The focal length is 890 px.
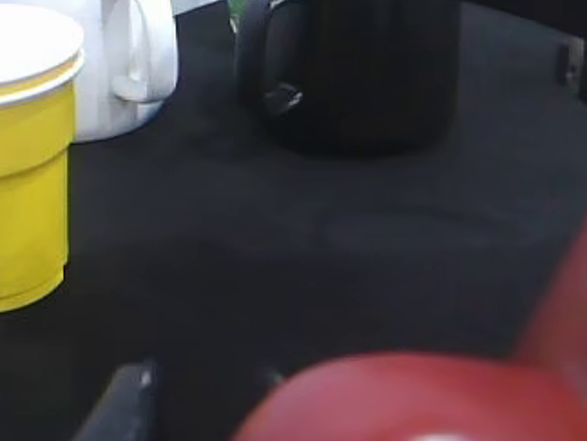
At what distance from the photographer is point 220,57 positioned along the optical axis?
0.496 meters

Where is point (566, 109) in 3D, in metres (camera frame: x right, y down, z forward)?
(0.126, -0.052, 0.436)

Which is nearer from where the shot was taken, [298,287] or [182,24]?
[298,287]

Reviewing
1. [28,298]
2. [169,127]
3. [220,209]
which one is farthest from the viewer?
[169,127]

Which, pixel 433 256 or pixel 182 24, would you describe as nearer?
pixel 433 256

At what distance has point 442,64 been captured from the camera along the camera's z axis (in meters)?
0.385

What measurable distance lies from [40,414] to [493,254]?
0.542 feet

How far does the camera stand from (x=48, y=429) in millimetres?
234

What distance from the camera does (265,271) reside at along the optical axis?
306 millimetres

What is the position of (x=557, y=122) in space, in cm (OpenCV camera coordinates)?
(11.9, -4.5, 42.4)

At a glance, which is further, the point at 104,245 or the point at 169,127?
the point at 169,127

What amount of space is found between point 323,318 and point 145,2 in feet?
0.529

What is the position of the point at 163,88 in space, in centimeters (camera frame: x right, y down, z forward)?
(-5.5, -5.7, 37.6)

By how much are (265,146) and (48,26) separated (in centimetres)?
13.8

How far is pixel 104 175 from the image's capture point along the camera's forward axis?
366 mm

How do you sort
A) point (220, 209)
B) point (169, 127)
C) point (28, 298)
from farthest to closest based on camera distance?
point (169, 127)
point (220, 209)
point (28, 298)

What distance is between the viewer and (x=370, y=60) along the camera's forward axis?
1.211 ft

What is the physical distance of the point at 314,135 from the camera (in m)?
0.385

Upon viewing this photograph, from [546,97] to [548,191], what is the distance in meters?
0.100

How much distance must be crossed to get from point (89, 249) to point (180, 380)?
79 mm

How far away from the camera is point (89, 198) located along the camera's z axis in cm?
34.7

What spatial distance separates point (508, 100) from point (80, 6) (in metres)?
0.210

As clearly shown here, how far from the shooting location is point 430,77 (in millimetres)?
382
